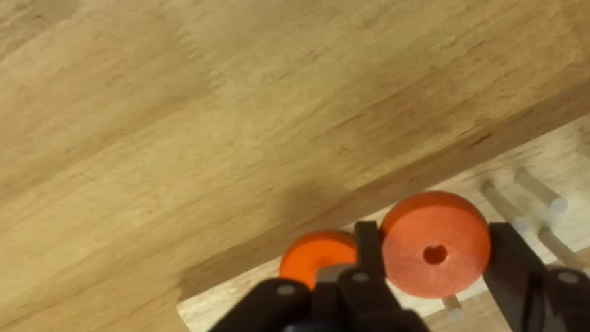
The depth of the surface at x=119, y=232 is 22.1 centimeters.
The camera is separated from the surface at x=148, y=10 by 19.8 centimeters.
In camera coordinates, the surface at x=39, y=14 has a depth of 20.2 centimeters.
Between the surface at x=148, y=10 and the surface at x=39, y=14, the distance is 4.0 centimeters.
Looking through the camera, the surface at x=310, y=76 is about 20.0 centimeters away.
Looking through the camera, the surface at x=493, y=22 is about 19.0 centimeters away.
